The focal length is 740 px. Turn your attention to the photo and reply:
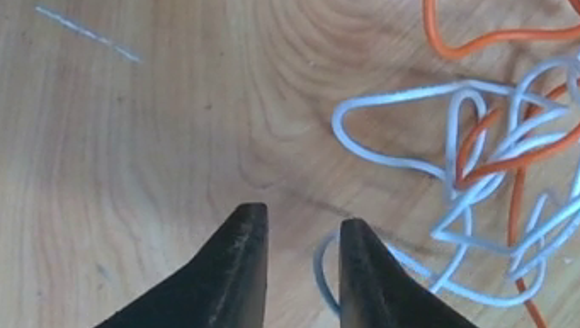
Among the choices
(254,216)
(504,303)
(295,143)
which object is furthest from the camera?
(504,303)

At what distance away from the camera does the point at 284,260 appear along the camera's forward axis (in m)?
0.182

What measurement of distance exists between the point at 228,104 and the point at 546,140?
0.071m

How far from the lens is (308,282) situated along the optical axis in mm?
186

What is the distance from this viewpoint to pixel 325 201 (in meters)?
0.172

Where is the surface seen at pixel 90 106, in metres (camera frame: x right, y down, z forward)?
(-0.042, -0.012, 0.156)

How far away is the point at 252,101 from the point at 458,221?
60 mm

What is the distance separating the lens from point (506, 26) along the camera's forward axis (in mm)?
149

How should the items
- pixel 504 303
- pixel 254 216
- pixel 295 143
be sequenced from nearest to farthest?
pixel 254 216 < pixel 295 143 < pixel 504 303

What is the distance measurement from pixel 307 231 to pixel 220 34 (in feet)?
0.179

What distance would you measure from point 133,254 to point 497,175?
0.289 ft

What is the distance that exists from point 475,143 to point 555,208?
0.030 metres

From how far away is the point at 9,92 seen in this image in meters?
0.153

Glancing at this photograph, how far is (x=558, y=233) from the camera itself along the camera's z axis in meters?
0.179

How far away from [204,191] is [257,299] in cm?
5.5

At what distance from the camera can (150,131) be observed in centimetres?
16.0

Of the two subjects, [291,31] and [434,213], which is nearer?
[291,31]

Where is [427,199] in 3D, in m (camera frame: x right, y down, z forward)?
(0.033, 0.008, 0.174)

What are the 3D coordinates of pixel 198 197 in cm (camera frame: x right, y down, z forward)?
(-2.1, 0.8, 17.0)

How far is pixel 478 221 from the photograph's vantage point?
178 mm

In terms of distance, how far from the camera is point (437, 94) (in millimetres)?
157

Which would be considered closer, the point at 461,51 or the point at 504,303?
the point at 461,51
